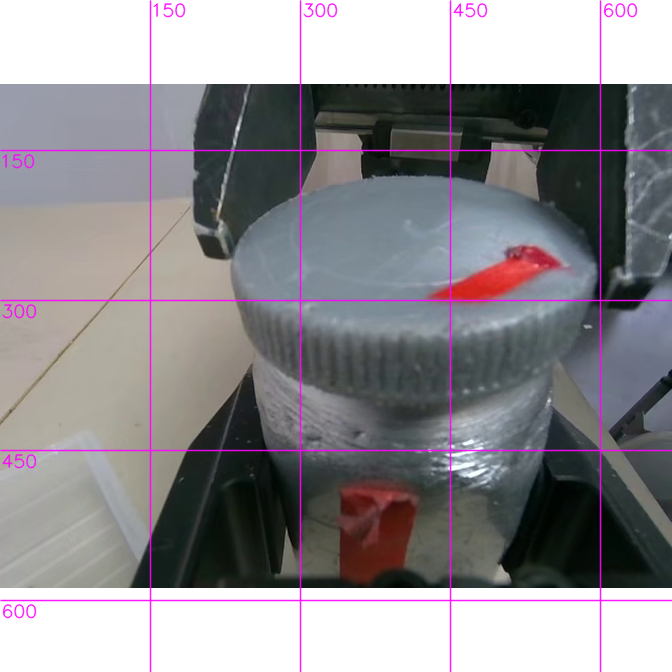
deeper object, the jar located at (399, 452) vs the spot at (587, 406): spot at (587, 406)
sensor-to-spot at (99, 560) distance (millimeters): 203
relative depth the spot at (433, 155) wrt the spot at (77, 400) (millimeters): -200
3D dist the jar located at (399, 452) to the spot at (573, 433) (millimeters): 37
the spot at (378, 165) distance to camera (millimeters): 100
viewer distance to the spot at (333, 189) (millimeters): 64
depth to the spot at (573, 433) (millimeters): 70
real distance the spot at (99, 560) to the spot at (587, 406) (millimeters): 290
